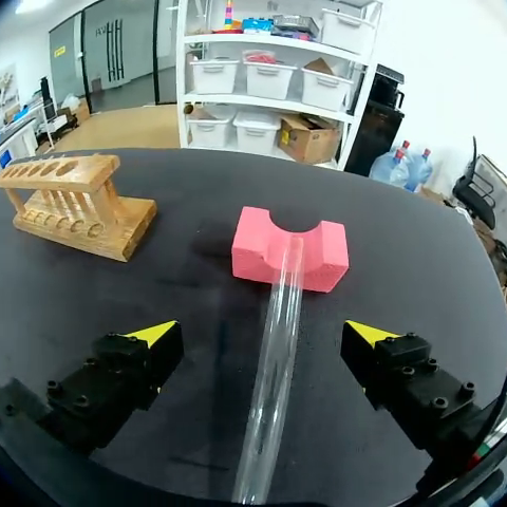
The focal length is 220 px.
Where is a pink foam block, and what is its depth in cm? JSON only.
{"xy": [252, 250], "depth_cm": 14.6}
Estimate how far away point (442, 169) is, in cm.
171.8
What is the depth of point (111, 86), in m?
2.23
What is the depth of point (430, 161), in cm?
169.5
